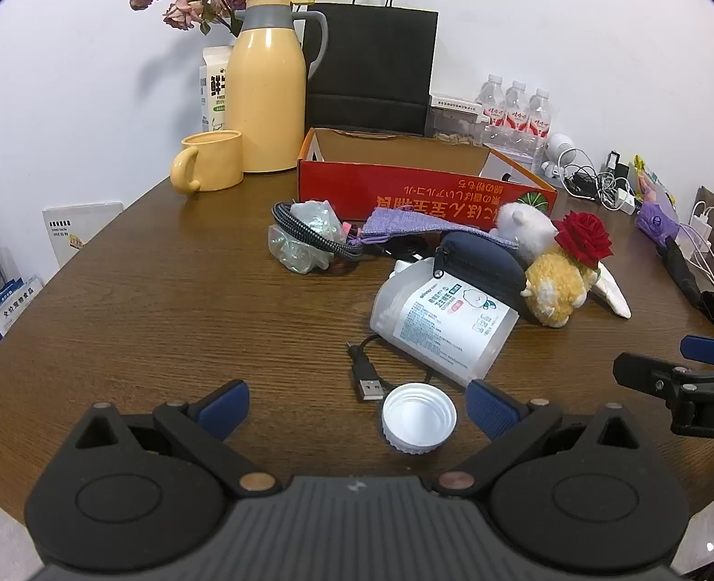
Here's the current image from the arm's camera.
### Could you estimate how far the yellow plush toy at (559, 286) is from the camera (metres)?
0.235 metres

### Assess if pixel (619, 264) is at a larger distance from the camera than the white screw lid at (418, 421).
yes

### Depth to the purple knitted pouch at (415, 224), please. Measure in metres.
0.323 metres

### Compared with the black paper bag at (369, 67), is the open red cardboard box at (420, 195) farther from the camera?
no

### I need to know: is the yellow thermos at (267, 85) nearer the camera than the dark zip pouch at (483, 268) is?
no

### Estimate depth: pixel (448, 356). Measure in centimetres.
19.2 centimetres

